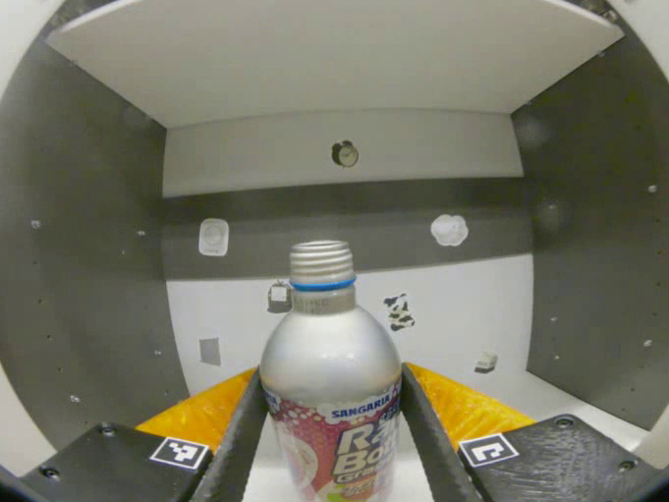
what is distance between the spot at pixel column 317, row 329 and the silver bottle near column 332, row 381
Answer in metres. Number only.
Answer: 0.023
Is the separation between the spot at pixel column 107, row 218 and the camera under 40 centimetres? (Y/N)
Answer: Y
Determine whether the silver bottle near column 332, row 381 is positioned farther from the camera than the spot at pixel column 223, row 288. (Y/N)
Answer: N
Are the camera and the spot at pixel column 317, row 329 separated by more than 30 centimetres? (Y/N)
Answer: N
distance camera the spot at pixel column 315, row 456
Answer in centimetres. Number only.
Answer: 10.7
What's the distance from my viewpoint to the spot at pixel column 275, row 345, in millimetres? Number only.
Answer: 116
